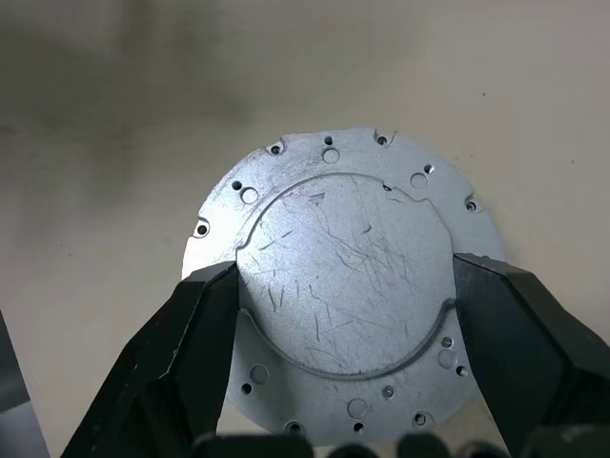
<question>Straight-line distance, point (221,64) to point (570,422)? Answer in millimetres. Reply in plain English.</question>
<answer>The 3D distance between point (221,64) and point (570,422) comes to 154 mm.</answer>
<question>Kindly provide the distance between point (388,317) and point (316,202). Answer in millimetres. Reply in plain English.</question>
<answer>The vector from point (388,317) to point (316,202) has a length of 35 mm.</answer>
<question>How far away from the viewer does point (221,64) sit? Answer in millimetres. Reply in plain English.</question>
<answer>The camera sees point (221,64) at a depth of 152 mm.</answer>
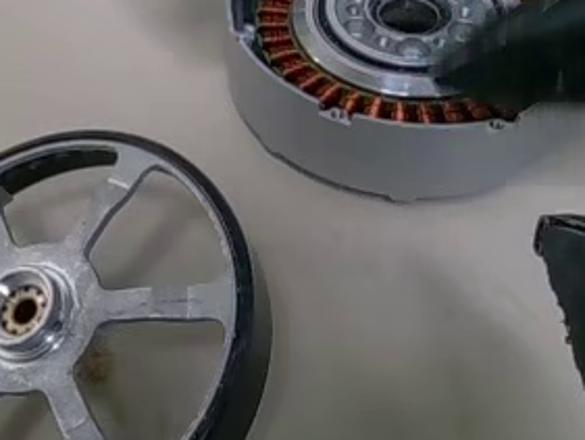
<question>Straight-line distance, point (411,101) to point (469,128)? Answer in millimetres. Reply in plain English.</question>
<answer>The 3D distance between point (411,101) and point (469,128) comes to 15 mm.</answer>
<question>Kindly provide the distance between point (336,272) and point (446,409). Answer in millimetres. Reply in plain English.</question>
<answer>The vector from point (336,272) to point (446,409) has a length of 36 mm.</answer>
<question>How far away from the viewer does point (446,409) sit? Answer in millimetres. Reply in plain English.</question>
<answer>The camera sees point (446,409) at a depth of 160 mm.</answer>
